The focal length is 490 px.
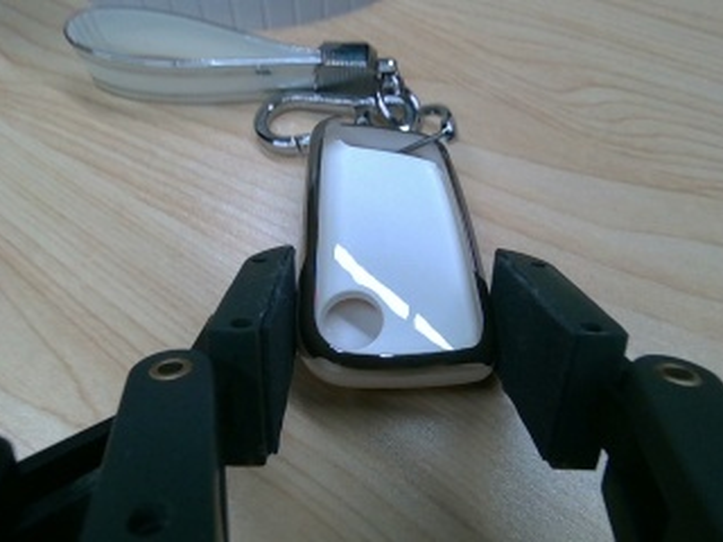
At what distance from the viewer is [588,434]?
0.244ft

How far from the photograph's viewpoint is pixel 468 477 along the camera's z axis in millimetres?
101

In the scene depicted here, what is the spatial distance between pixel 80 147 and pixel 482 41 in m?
0.132

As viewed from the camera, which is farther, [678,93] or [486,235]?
[678,93]

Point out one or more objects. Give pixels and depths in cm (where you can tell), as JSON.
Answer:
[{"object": "key fob", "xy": [389, 265], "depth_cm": 9.2}, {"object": "clear loop strap", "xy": [181, 50]}, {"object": "clasp", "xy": [351, 107], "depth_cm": 14.1}]

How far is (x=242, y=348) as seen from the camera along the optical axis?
70mm

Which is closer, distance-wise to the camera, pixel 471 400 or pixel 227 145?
pixel 471 400

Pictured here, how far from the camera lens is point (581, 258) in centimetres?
12.6

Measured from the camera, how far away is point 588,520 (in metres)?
0.098

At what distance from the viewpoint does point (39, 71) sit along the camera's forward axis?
0.509 ft

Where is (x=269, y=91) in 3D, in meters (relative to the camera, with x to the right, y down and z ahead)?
(-0.027, -0.053, 0.145)

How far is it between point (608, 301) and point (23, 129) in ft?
0.555

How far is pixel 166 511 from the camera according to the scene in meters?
0.046

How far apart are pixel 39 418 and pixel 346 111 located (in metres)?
0.109

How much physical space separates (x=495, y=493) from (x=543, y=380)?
0.117 ft

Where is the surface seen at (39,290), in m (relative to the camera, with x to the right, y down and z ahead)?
(-0.079, 0.005, 0.118)

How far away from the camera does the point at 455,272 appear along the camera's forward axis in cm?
9.3
